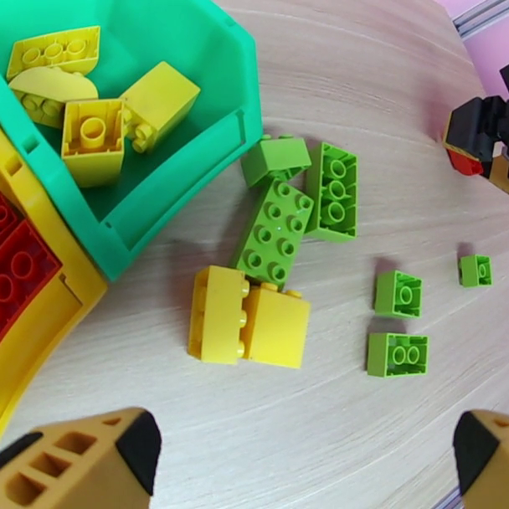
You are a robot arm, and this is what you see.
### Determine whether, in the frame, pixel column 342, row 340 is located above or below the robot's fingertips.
above

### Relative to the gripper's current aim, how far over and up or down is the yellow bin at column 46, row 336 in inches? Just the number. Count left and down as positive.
4.5, 0.0

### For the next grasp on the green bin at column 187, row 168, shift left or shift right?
left

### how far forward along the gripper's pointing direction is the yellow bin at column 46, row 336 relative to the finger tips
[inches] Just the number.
1.3

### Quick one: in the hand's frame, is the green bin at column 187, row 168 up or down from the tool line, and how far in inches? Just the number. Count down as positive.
-2.0

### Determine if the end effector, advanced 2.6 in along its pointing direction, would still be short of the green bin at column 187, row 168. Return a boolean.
true

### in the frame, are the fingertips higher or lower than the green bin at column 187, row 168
lower

